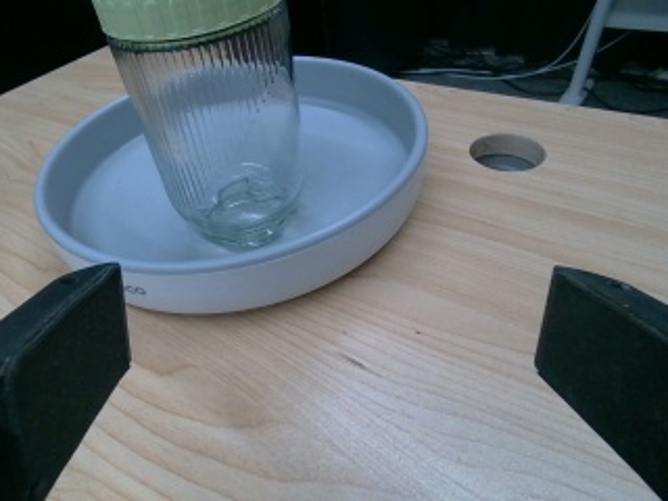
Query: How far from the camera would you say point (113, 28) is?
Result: Depth: 6.6 in.
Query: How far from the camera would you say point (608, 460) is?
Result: Depth: 7.1 in.
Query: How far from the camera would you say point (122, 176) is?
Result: Depth: 12.9 in.
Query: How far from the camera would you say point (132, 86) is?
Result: Depth: 7.3 in.
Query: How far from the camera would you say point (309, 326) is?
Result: Depth: 9.1 in.
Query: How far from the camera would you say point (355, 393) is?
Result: Depth: 8.0 in.
